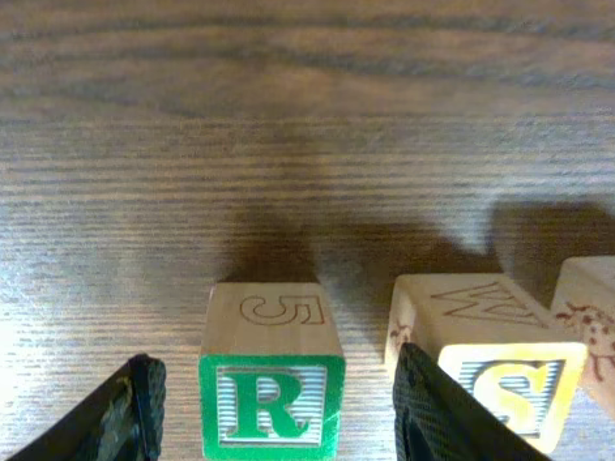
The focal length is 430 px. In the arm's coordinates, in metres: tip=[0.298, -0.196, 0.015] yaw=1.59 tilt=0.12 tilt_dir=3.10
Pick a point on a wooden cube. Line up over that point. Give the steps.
Wooden cube: at (270, 355)
Where the gripper would land: (260, 376)
Gap right in the image ~ 0.002 m
Gap up in the image ~ 0.010 m
Image right, in the arm's axes = (cos(yaw), sin(yaw)) = (cos(1.59), sin(1.59)) = (-0.019, 1.000)
Image up, in the arm's axes = (-sin(yaw), cos(yaw)) = (-1.000, -0.019)
Move = gap right * image right + gap up * image up = 0.002 * (-0.019, 1.000) + 0.010 * (-1.000, -0.019) = (-0.010, 0.002) m
Goal = tip + move = (0.298, -0.196) + (-0.010, 0.002) = (0.288, -0.194) m
Distance to move = sqrt((-0.010)**2 + 0.002**2) = 0.010 m
Lined up before the move (within 0.02 m)? 0.010 < 0.02, so yes
